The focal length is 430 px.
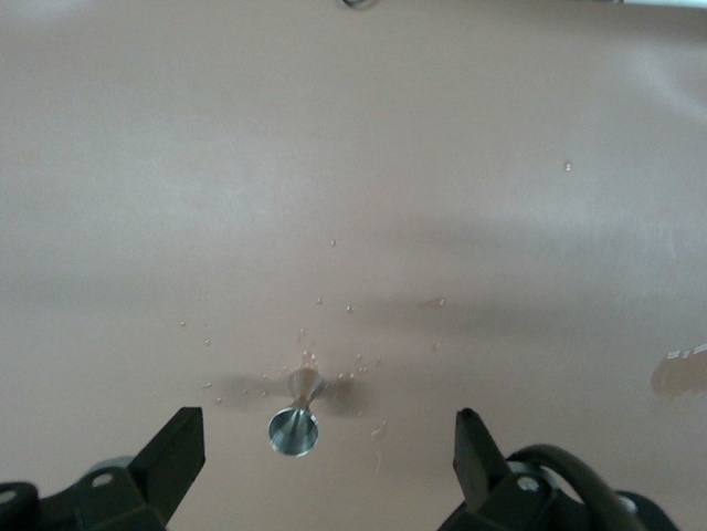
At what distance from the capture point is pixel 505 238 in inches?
19.75

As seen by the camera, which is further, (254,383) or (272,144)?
(254,383)

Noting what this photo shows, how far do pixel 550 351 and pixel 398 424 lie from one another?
20.7 centimetres

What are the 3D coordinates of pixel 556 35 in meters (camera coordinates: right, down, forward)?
(0.224, -0.263, 0.476)

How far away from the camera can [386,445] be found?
1.738ft

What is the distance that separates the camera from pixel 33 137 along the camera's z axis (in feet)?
1.56

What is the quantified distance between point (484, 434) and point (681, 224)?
1.713ft

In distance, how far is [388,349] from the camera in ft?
1.69

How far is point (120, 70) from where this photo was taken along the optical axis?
470mm

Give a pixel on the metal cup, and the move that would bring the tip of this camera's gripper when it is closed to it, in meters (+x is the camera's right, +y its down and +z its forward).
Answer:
(294, 428), offset (-0.049, 0.089, 0.243)

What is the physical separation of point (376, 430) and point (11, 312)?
456 millimetres

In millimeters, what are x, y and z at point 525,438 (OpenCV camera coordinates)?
(211, 211, 534)

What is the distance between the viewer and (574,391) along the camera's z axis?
528 mm

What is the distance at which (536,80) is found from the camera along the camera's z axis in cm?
48.1

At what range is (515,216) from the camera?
499 millimetres

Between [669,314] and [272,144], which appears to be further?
[669,314]

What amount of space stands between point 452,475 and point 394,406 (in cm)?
11.8
